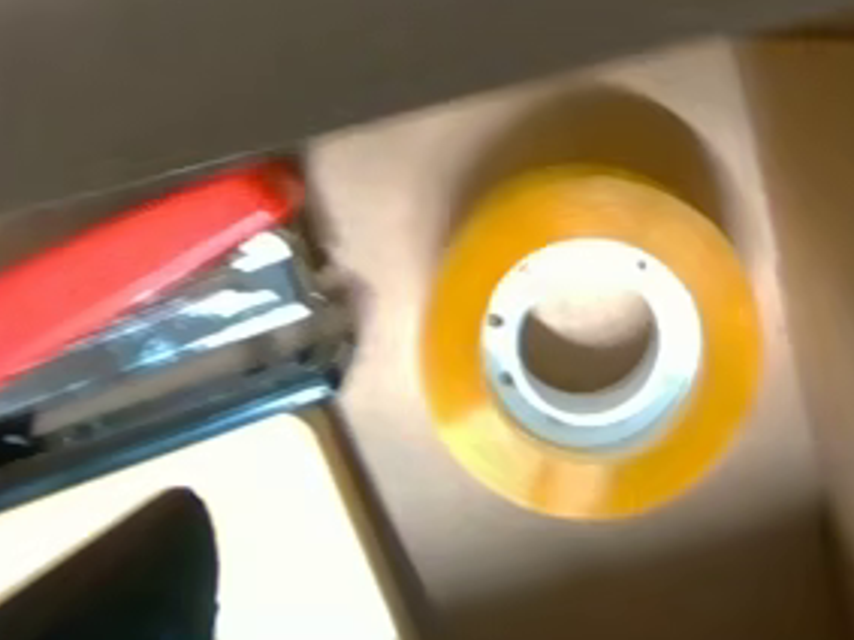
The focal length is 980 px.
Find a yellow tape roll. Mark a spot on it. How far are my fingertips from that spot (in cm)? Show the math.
Where the fingertips would meet: at (535, 567), depth ≈ 9.5 cm
Yellow tape roll: at (577, 457), depth ≈ 16.6 cm
Ahead = object depth - fingertip depth = 16.6 - 9.5 = 7.1 cm
Right of the fingertips ≈ 0.7 cm
Down from the fingertips ≈ 0.8 cm
Distance = √(ahead² + right² + down²) = √(7.1² + 0.7² + 0.8²) = 7.2 cm
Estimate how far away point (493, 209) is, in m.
0.16
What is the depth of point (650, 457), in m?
0.17
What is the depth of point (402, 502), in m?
0.18
